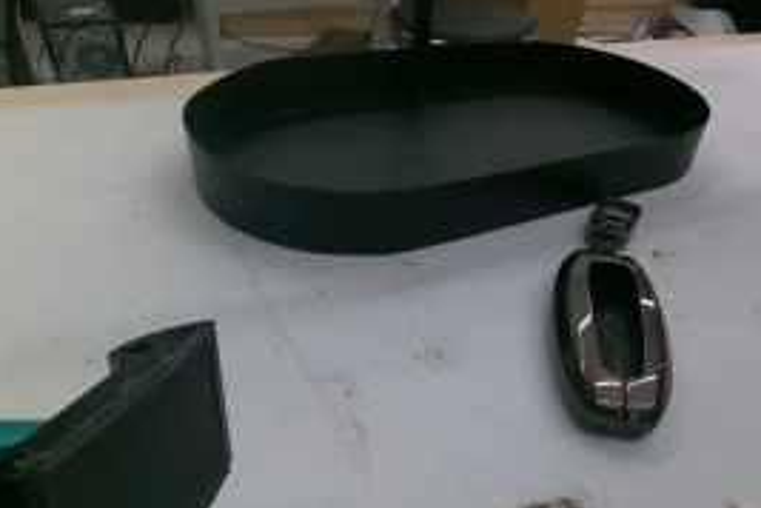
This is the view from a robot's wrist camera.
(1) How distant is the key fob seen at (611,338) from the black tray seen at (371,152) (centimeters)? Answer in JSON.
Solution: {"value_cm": 18.2}
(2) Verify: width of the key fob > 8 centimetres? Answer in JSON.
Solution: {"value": false}
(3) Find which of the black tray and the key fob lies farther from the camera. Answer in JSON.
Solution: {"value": "black tray"}
